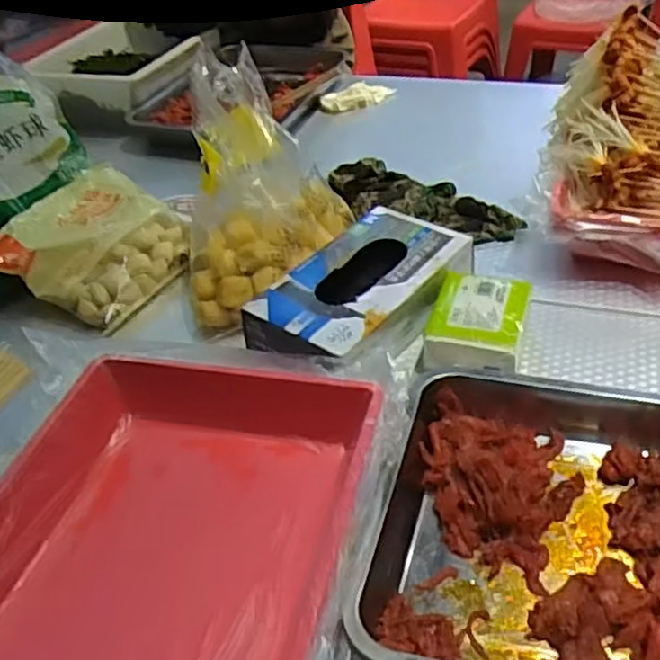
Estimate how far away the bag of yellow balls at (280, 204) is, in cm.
77.1
